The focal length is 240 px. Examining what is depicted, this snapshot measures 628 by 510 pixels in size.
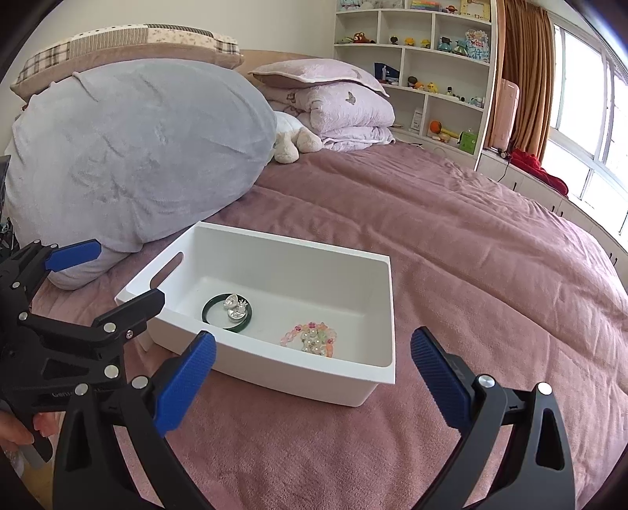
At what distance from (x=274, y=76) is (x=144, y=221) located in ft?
2.76

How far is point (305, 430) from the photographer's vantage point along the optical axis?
204 millimetres

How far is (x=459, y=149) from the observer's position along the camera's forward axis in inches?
44.04

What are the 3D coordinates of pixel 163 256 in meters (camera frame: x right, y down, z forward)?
(-0.199, -0.006, 0.275)

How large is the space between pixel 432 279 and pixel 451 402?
0.35m

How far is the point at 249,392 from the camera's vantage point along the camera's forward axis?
235mm

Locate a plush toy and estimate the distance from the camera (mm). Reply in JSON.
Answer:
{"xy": [290, 137], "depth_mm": 784}

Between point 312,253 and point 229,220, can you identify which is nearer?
point 312,253

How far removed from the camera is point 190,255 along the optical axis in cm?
33.9

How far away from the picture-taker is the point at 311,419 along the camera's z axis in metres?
0.22

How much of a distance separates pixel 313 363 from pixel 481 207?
0.76 meters

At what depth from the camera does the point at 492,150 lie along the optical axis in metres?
1.32

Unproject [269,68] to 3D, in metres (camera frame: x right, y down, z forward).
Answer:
(-0.194, -0.846, 0.800)

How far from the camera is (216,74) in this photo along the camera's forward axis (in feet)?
1.17

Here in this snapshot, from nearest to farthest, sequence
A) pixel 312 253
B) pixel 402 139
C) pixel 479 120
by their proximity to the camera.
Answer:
1. pixel 312 253
2. pixel 479 120
3. pixel 402 139

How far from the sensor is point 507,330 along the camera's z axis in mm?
288

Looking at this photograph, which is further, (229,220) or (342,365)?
(229,220)

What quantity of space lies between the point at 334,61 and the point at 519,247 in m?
1.06
